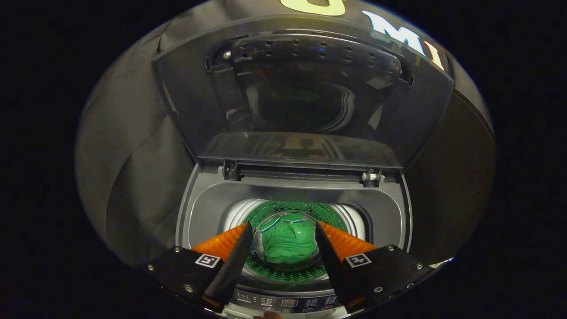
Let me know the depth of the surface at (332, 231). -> 12.1 cm
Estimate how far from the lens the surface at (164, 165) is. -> 41.9 cm
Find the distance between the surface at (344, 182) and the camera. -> 21.5 cm
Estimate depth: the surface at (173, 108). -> 13.0 cm
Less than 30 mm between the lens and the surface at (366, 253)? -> no
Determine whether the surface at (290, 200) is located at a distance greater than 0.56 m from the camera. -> no
